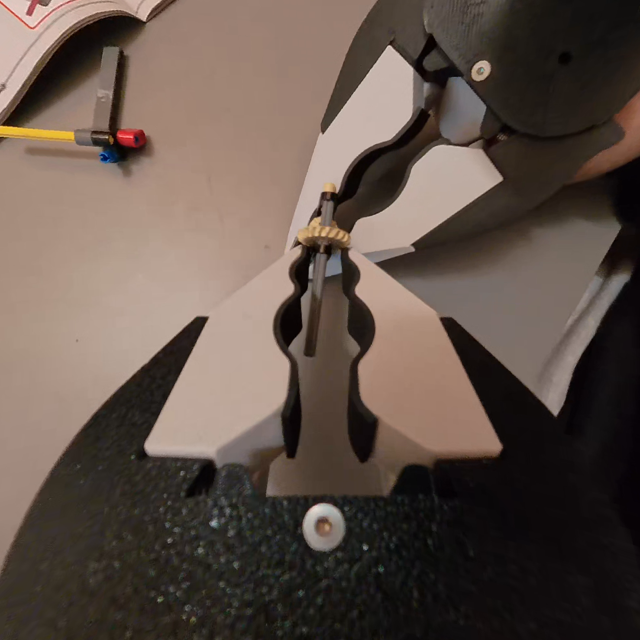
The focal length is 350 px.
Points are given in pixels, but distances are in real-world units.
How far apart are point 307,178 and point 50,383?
15.6 centimetres

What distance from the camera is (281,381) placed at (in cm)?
7.9

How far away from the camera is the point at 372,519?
54 millimetres

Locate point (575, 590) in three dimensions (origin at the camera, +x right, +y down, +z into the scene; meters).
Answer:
(0.032, 0.034, 0.047)

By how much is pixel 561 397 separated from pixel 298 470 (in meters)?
0.18

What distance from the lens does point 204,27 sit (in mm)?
190

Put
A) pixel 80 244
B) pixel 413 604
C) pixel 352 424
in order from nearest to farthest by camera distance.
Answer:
pixel 413 604
pixel 352 424
pixel 80 244

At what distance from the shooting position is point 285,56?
193mm

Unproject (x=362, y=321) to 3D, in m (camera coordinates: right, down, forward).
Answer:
(0.013, 0.000, 0.103)

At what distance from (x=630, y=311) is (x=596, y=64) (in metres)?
0.19

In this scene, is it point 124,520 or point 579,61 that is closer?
point 124,520

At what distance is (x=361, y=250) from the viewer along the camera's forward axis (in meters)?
0.15

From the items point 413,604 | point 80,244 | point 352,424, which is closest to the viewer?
point 413,604

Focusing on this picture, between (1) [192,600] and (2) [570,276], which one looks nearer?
(1) [192,600]

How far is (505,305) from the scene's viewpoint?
0.19 meters

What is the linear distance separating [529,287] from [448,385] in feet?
0.50

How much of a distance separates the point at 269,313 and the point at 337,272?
7.9cm

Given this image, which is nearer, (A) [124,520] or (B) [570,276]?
(A) [124,520]

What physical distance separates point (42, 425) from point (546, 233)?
28.2 cm

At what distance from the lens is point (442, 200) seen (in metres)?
0.13

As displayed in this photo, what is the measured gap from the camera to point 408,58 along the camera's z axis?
11.6cm

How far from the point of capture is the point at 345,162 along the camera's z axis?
13.9cm

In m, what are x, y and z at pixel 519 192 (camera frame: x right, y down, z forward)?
(0.069, -0.044, 0.115)
